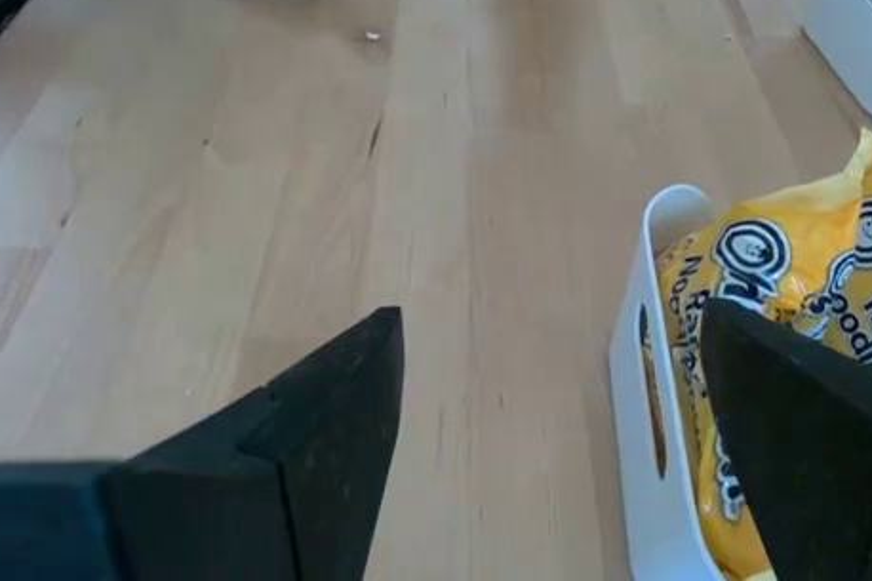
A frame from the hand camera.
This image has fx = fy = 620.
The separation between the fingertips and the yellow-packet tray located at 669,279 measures 99 mm.
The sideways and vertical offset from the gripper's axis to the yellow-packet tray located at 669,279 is 47 mm to the right and 26 mm down.
